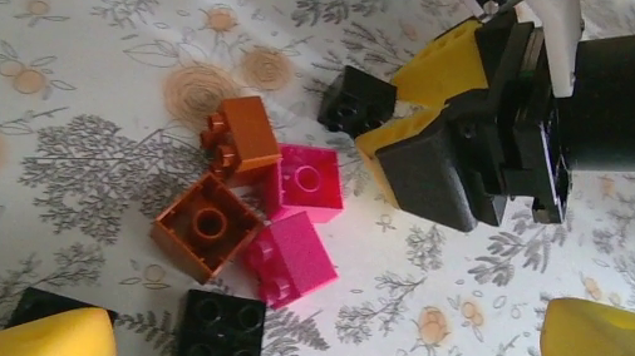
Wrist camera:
From this photo, how wide is the brownish orange lego at (208, 225), in mm? Number only. Answer: 36
Can I get the width of the pink lego at (286, 256), in mm? Number only. Answer: 31
What is the depth value of the pink lego at (286, 256), in mm? Number only. Answer: 194
